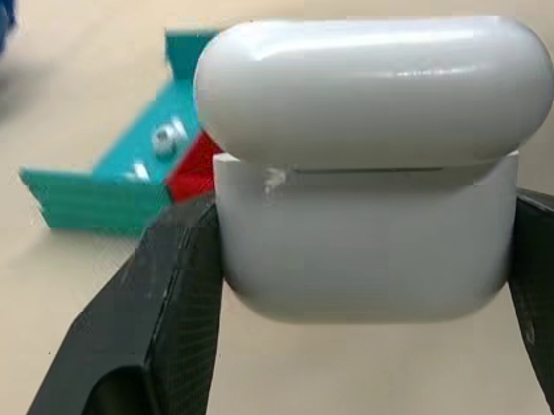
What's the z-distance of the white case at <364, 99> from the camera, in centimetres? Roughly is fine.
That's 7cm.
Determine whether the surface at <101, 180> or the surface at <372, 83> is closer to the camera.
I'd say the surface at <372, 83>.
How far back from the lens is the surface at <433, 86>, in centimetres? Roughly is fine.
That's 7cm.
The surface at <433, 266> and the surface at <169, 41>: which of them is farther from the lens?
The surface at <169, 41> is the more distant one.
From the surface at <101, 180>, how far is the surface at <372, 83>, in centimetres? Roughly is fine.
It comes to 17cm.
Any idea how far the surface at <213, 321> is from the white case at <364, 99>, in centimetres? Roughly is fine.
~4cm
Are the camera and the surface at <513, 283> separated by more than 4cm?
Yes.
